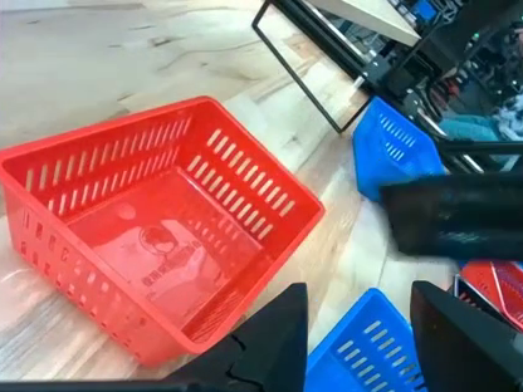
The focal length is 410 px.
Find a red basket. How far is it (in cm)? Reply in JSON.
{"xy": [162, 215], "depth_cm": 26.8}
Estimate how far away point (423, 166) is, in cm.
57.3
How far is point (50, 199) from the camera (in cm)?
19.9
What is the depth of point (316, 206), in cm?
28.3
